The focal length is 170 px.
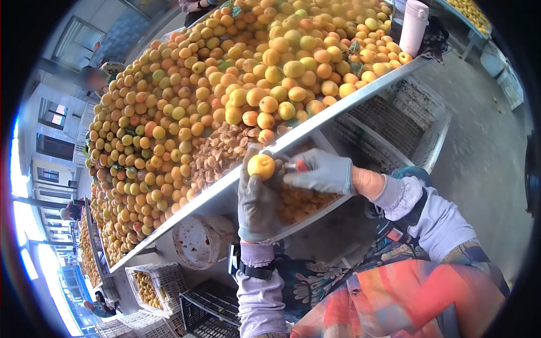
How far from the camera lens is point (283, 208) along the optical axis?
2.443ft

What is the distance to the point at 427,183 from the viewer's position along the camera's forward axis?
0.823 feet

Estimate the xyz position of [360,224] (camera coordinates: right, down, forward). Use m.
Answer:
(0.384, 0.227, 0.688)

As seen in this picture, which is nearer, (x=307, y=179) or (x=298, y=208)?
(x=307, y=179)

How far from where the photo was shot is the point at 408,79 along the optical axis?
462 millimetres

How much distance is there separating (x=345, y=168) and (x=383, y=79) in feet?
0.893

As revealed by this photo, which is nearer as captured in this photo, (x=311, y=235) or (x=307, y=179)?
(x=307, y=179)

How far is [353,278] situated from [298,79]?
45.7cm

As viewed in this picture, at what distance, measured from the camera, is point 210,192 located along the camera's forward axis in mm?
412

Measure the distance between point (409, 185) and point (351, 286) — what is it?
20.5 centimetres

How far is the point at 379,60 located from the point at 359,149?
44.7 cm

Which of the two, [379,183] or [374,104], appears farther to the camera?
[374,104]

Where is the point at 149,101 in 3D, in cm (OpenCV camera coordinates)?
(-40.1, -23.5, 40.7)

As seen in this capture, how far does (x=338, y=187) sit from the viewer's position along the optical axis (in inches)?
9.54

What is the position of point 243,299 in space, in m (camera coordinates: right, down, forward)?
(-0.064, 0.253, 0.279)

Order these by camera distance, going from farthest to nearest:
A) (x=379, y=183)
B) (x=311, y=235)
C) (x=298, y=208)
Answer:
1. (x=311, y=235)
2. (x=298, y=208)
3. (x=379, y=183)

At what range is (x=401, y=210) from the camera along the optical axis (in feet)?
0.709

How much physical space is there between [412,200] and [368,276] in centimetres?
16.0

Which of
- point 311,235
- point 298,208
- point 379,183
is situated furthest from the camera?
point 311,235

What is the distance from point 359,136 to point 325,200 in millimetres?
280

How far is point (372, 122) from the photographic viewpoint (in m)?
0.710

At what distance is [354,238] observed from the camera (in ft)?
2.270

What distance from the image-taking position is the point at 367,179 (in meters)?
0.234
